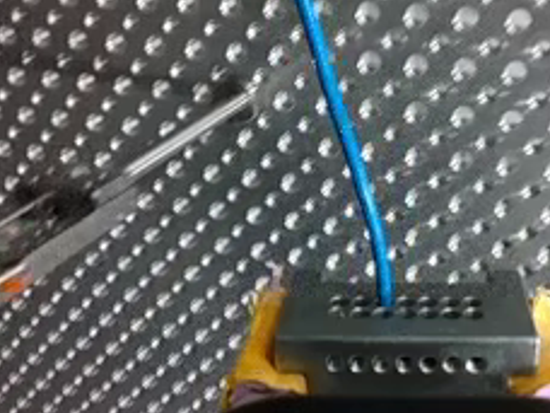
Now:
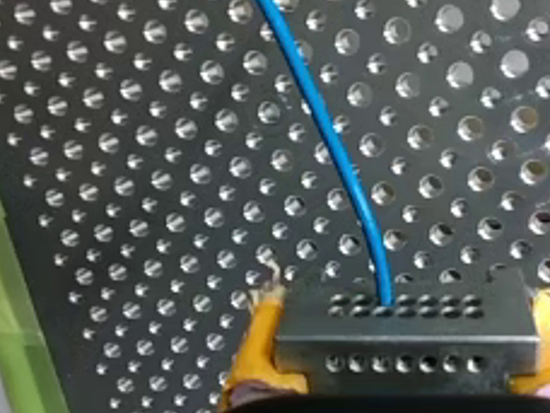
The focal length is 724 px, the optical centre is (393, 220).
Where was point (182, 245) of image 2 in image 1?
[21, 320]
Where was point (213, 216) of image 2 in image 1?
[47, 307]
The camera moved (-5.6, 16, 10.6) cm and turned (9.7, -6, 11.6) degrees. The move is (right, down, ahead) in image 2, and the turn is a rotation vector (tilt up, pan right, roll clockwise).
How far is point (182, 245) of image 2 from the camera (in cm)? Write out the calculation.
In image 1: (21, 320)
Lens distortion: small
With the camera's turn undone = (21, 320) rotated by (-9.7, 6, -11.6) degrees = (137, 507)
Parallax in y = 507 - 245 = 262 px
Pixels from centre = 507 - 220 = 287 px
Depth = (focal length * move down - pixels from centre * move ahead) / parallax = (724 * 16 - 287 * 10.6) / 262 = (11584 - 3042.2) / 262 = 8541.8 / 262 = 32.6 cm
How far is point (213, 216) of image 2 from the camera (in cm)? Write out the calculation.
In image 1: (47, 307)
Lens distortion: small
With the camera's turn undone = (47, 307) rotated by (-9.7, 6, -11.6) degrees = (160, 489)
Parallax in y = 489 - 216 = 273 px
Pixels from centre = 489 - 220 = 269 px
Depth = (focal length * move down - pixels from centre * move ahead) / parallax = (724 * 16 - 269 * 10.6) / 273 = (11584 - 2851.4) / 273 = 8732.6 / 273 = 32.0 cm
